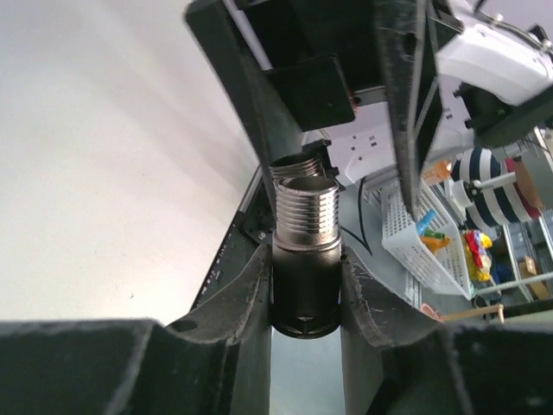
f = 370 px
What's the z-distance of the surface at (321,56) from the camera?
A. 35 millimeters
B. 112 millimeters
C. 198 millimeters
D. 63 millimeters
C
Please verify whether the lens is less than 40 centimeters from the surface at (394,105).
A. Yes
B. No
A
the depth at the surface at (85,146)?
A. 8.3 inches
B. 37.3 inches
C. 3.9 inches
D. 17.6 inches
D
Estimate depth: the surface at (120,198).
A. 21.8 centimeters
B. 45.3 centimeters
B
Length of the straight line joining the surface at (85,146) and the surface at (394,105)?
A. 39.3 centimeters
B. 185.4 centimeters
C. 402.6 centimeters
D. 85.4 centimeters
A
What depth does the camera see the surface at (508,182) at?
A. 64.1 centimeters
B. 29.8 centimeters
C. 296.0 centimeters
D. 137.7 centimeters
D
